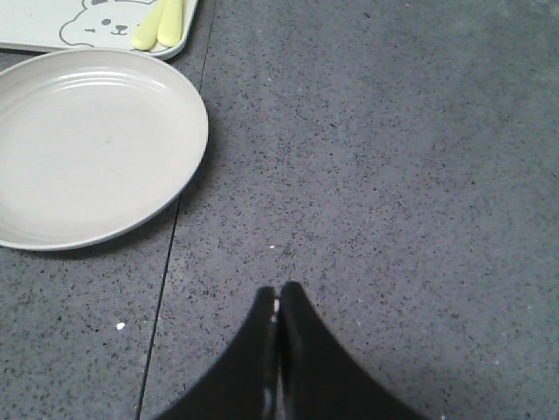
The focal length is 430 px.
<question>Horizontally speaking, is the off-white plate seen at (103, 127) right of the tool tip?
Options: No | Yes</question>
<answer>No</answer>
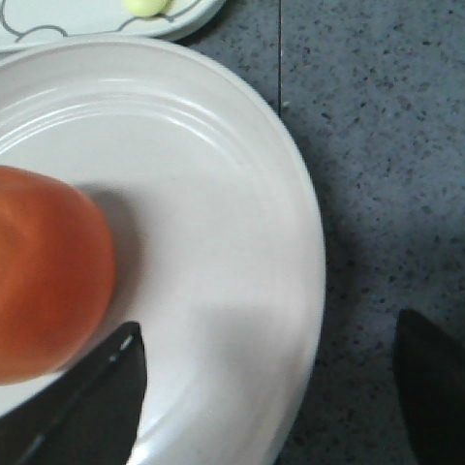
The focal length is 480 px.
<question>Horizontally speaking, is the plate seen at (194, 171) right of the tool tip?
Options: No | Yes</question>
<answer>No</answer>
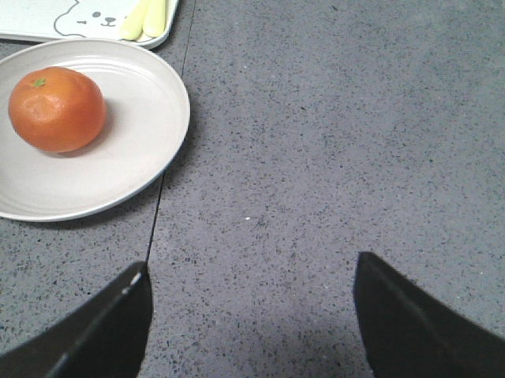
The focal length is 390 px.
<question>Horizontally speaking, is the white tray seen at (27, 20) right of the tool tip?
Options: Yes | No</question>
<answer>No</answer>
